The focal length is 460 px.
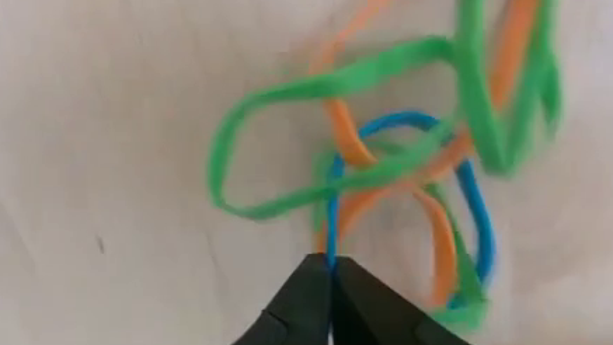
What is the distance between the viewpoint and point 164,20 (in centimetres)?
10.5

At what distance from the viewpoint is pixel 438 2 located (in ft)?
0.387

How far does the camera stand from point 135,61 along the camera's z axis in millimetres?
106

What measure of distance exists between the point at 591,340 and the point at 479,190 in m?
0.090

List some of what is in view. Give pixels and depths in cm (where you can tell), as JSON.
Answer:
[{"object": "pale tabletop", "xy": [52, 150], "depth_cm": 10.9}, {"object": "blue rubber band", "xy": [474, 213]}]

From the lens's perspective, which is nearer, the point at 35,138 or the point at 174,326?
the point at 35,138

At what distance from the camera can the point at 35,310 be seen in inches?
4.75

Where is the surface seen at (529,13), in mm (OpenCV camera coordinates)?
(58, -41, 121)

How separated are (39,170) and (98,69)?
1.16 inches

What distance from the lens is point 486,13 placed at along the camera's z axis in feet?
0.396

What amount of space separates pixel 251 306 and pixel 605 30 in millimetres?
129

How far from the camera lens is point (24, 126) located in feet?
0.346

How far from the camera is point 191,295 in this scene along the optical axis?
0.130m

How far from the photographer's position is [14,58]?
0.100m

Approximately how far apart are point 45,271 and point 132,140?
4.4 cm

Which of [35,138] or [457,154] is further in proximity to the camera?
[457,154]

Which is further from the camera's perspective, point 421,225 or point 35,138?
point 421,225

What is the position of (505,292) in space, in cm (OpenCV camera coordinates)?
(6.9, 4.1, 15.7)
